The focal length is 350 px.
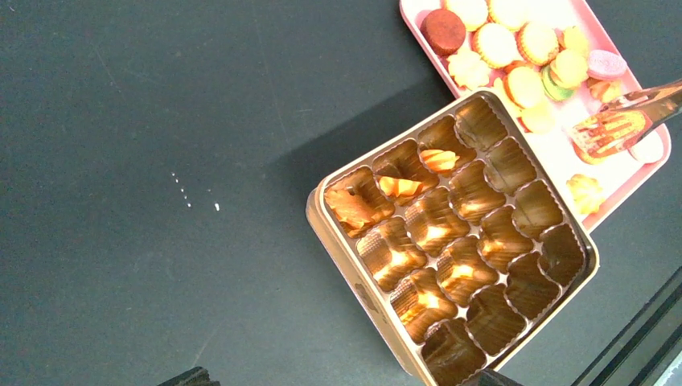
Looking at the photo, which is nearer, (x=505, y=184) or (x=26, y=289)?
(x=26, y=289)

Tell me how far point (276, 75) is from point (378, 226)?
6.17 inches

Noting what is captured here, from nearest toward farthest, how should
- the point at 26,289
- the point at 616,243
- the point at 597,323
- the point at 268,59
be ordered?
the point at 26,289
the point at 268,59
the point at 597,323
the point at 616,243

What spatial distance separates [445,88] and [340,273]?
0.675 ft

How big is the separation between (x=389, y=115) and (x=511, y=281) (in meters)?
0.183

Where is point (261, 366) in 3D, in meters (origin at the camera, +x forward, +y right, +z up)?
(0.259, -0.061, -0.127)

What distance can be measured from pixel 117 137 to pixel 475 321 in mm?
313

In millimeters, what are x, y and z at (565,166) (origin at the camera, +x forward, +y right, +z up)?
(362, 231, 31)

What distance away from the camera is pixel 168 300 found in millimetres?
251

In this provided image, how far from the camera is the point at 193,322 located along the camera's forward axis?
252mm

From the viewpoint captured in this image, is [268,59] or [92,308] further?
[268,59]

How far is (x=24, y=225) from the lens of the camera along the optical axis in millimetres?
236

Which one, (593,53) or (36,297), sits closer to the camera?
(36,297)

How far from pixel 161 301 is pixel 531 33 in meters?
0.429

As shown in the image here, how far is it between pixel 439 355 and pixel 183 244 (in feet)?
0.697

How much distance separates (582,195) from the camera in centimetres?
35.2

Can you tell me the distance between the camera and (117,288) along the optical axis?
24.4 cm

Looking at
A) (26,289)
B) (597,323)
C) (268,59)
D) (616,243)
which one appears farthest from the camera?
(616,243)

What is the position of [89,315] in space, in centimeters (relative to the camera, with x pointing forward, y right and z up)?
(23.7, -17.4, -8.2)

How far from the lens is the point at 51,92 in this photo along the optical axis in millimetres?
254

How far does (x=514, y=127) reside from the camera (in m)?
0.285

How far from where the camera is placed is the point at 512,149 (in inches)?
11.51

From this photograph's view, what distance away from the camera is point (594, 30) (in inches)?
15.69
